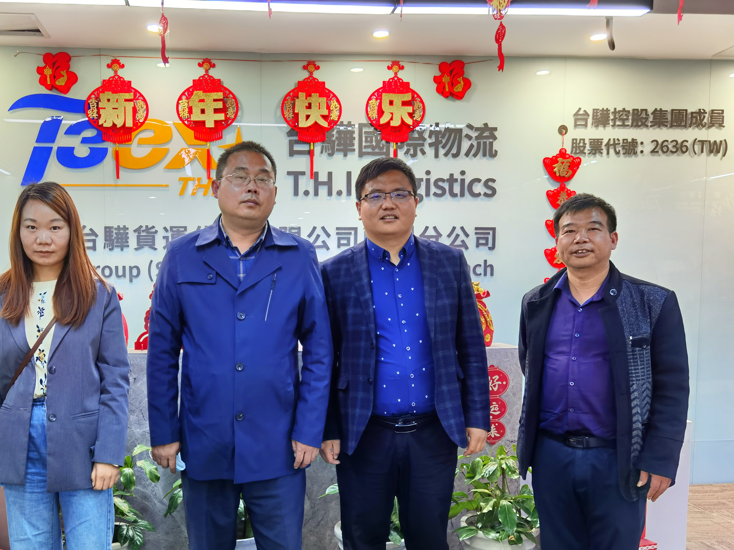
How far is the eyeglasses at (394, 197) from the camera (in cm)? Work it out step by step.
Endpoints: (360, 200), (413, 193)
Actual size ~ 16.5 cm
Apparent size = sqrt((413 - 360)**2 + (200 - 193)**2) = 53 px
Focal length ~ 750 px
Depth = focal length * actual size / apparent size = 750 * 16.5 / 53 = 233.5 cm
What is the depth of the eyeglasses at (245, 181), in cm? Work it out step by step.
Endpoints: (221, 179), (275, 182)
Actual size ~ 16.8 cm
Apparent size = sqrt((275 - 221)**2 + (182 - 179)**2) = 54 px
Depth = focal length * actual size / apparent size = 750 * 16.8 / 54 = 233.3 cm
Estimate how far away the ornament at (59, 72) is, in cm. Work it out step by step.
Endpoints: (64, 52), (64, 94)
Actual size ~ 25.2 cm
Apparent size = 94 - 52 = 42 px
Depth = focal length * actual size / apparent size = 750 * 25.2 / 42 = 450.0 cm
